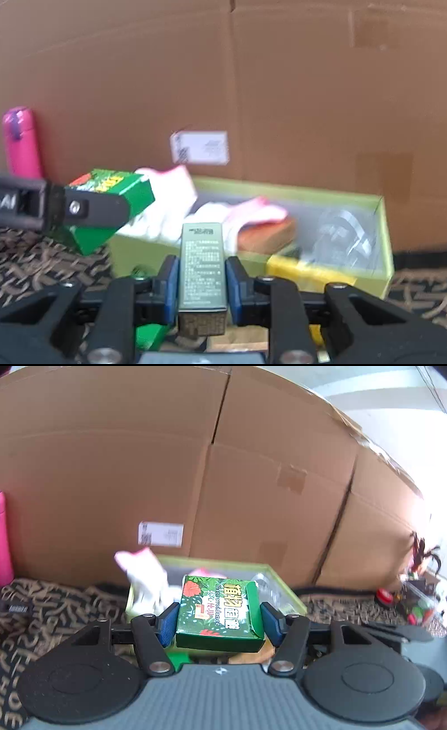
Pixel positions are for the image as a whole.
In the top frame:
The 3D distance between the pink bottle at (x=21, y=143) and the spot at pixel (x=18, y=153) comes to 0.02 m.
From where the picture was taken, the tray at (x=383, y=233) is about 0.29 m away.
The distance from the camera to the spot at pixel (x=3, y=181) is 0.10 m.
